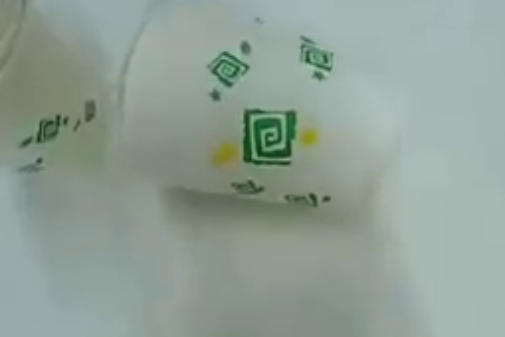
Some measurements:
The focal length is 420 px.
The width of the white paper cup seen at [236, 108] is 5.7 cm.
